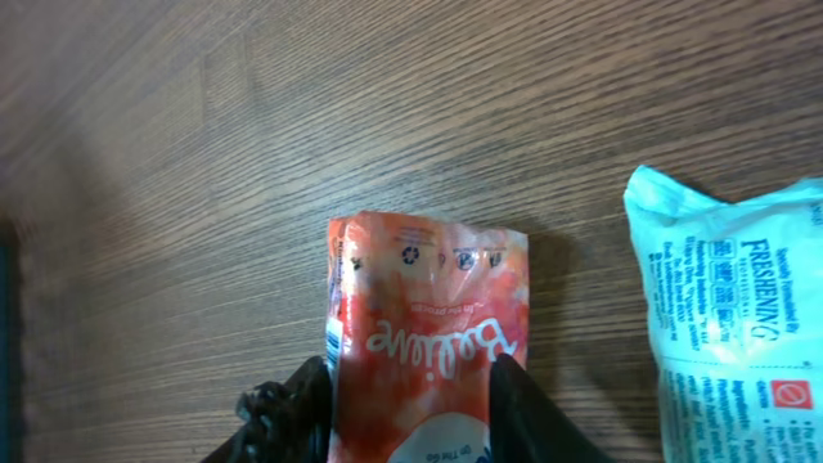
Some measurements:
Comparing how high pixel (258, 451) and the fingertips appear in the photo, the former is lower.
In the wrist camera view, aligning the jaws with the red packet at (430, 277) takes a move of 0.5 cm right and 1.7 cm up.
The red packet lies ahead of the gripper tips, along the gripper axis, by 1.6 cm.
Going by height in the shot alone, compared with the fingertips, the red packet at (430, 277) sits higher.
